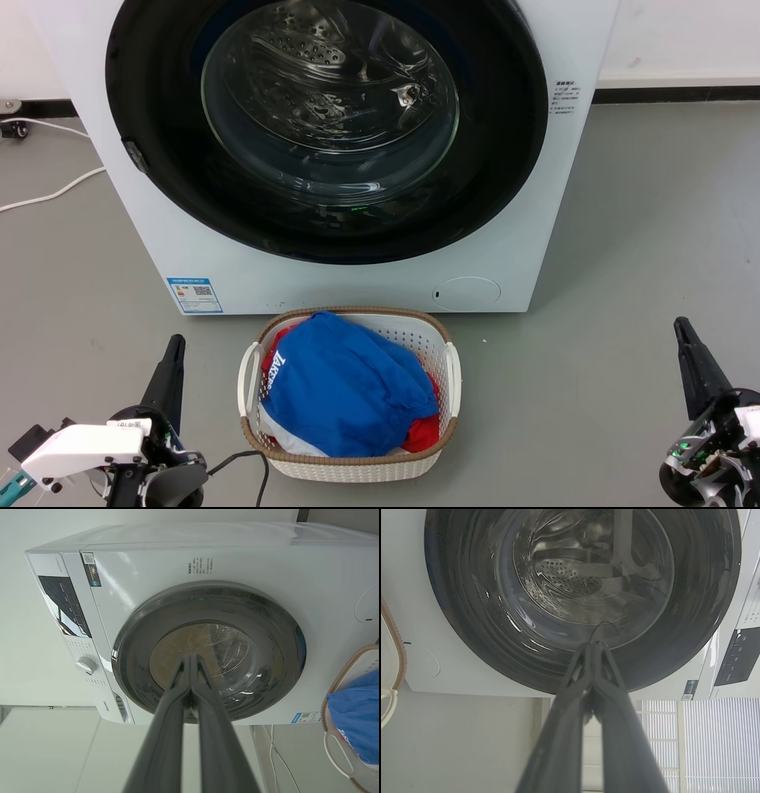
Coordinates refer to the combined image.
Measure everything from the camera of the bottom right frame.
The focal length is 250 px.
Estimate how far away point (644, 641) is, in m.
0.484
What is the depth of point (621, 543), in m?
0.422
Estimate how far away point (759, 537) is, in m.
0.390
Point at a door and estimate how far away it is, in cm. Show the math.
Pixel: (465, 611)
Edges: (429, 575), (737, 575)
Size in the image = 737 - 429 = 308 px
Real size: about 49.1 cm
Distance from the camera = focal length * real size / size in the image = 250 * 49.1 / 308 = 39.9 cm
